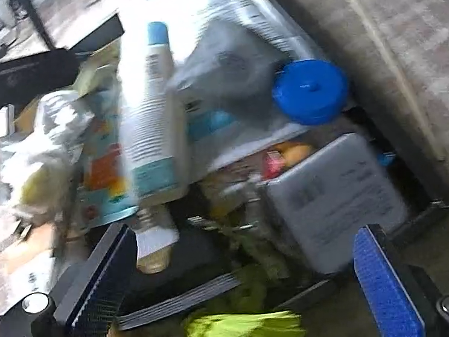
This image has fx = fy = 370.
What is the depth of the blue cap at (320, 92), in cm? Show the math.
True size ≈ 5.1 cm
Opposite edges: (273, 92), (348, 92)
Size in pixels = 348 - 273 = 75 px
Distance from the camera = focal length × true size / size in pixels = 370 × 5.1 / 75 = 25.2 cm
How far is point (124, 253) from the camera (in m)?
0.101
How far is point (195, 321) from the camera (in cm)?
19.5
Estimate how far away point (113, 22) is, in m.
0.394
